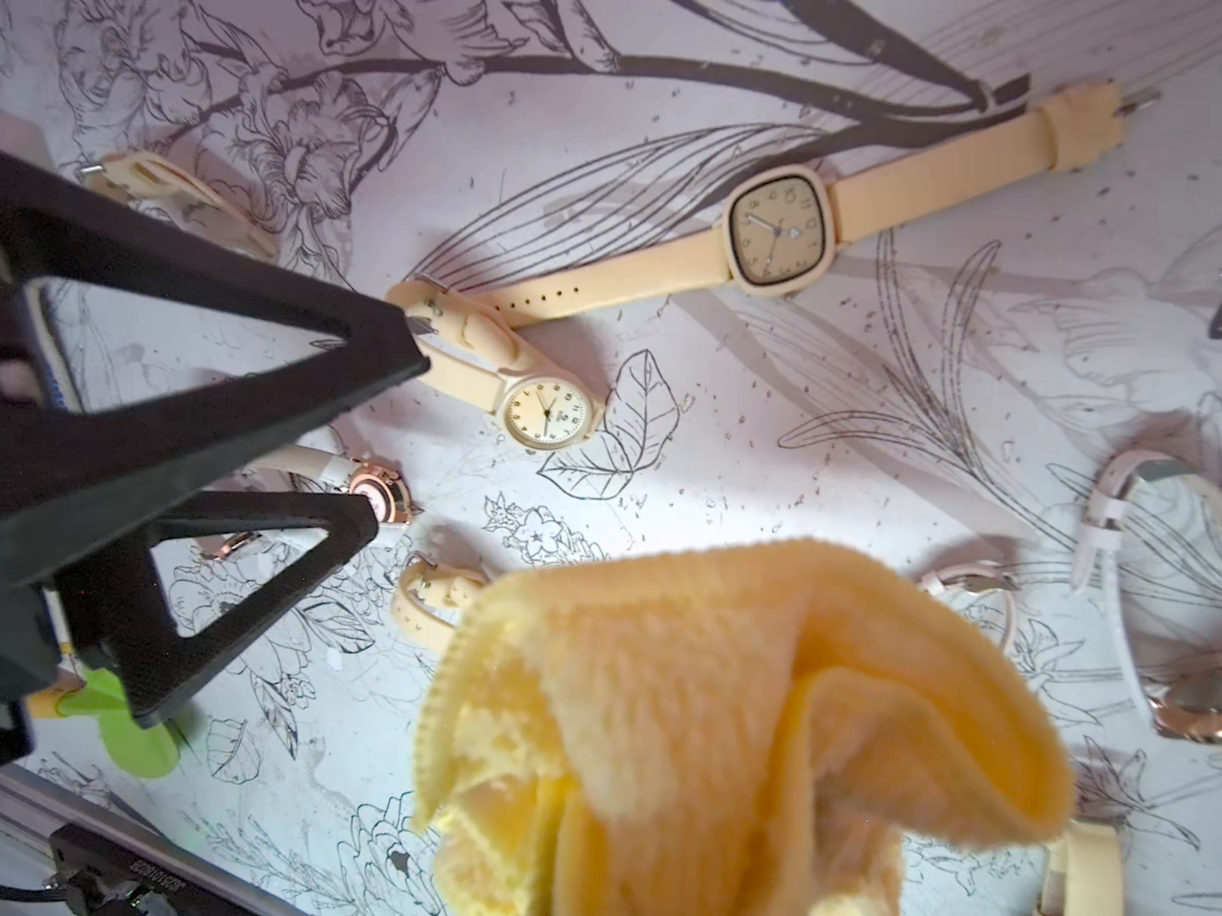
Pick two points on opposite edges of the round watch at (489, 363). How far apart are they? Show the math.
Real size ≈ 3.2 cm
Edge pixels: (465, 402), (511, 330)
Size in the image = sqrt((511 - 465)^2 + (402 - 330)^2) = 85 px
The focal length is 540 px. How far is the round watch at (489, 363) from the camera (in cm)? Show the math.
Depth = focal length * real size / size in the image = 540 * 3.2 / 85 = 20.3 cm
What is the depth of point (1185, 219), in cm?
14.5
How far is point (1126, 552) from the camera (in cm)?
16.6
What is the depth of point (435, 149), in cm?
20.0
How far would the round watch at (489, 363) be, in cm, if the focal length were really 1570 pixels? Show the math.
Depth = focal length * real size / size in the image = 1570 * 3.2 / 85 = 59.1 cm
